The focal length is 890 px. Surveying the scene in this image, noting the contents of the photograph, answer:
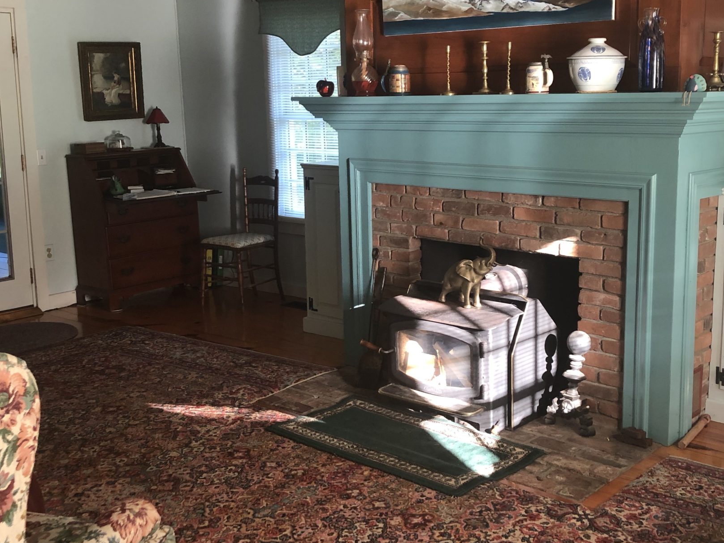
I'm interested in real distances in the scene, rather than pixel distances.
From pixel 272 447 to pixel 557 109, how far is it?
72.4 inches

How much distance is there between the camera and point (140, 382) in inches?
184

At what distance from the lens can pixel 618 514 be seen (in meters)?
3.07

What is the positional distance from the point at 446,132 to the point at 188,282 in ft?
10.2

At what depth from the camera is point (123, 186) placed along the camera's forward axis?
253 inches

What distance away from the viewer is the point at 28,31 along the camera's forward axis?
6.16 metres

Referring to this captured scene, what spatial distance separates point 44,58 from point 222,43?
1244 millimetres

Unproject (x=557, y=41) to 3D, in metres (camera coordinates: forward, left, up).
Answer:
(3.79, -0.84, 0.99)

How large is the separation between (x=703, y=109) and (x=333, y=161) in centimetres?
315

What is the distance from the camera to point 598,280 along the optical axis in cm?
378

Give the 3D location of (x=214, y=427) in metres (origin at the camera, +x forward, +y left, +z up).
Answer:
(4.01, 0.65, -0.70)

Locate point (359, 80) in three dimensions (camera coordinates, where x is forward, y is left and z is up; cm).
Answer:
(437, 1, 94)

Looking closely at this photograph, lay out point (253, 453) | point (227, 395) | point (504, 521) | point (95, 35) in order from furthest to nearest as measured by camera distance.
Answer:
point (95, 35) > point (227, 395) > point (253, 453) > point (504, 521)

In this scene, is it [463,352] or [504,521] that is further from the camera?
[463,352]

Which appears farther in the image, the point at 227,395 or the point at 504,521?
the point at 227,395

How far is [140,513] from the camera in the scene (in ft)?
6.67

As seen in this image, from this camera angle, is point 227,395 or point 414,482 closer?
point 414,482

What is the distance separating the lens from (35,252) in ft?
20.8

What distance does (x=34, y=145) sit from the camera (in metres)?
6.26

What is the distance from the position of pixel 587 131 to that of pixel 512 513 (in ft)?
5.12

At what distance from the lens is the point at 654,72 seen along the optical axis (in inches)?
133

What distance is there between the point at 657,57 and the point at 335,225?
2.40m

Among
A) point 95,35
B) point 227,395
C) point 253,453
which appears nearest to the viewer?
point 253,453
